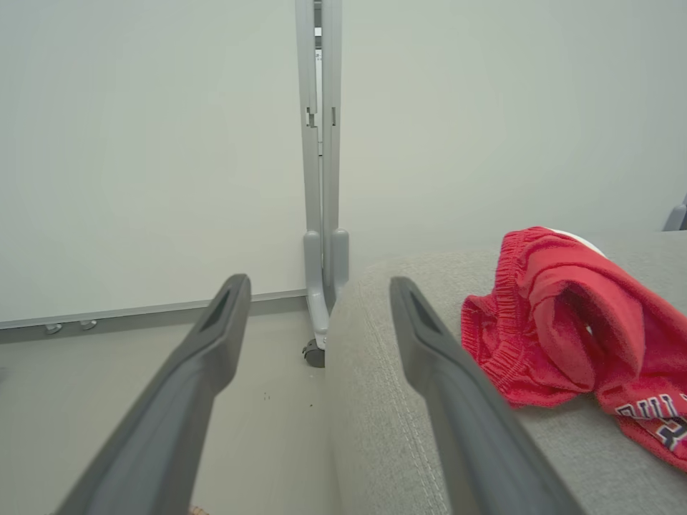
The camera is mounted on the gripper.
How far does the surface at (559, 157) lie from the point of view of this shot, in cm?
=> 85.5 centimeters
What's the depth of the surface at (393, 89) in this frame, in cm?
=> 70.5 centimeters
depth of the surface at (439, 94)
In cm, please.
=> 72.7 centimeters
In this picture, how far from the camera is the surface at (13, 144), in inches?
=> 22.9 inches
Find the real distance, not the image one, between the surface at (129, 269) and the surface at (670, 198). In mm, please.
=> 1376 millimeters
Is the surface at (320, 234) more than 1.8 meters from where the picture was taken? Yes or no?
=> no
